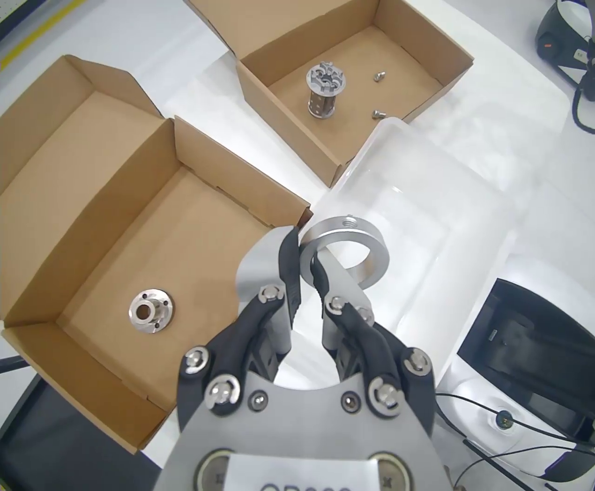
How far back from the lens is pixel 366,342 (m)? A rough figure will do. 0.08 m.
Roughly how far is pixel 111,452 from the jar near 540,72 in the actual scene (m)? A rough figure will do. No jar in view, so I can't say.
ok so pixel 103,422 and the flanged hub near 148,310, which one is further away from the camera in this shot The flanged hub near 148,310.
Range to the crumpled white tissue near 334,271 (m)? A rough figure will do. I can't find the crumpled white tissue in this picture.
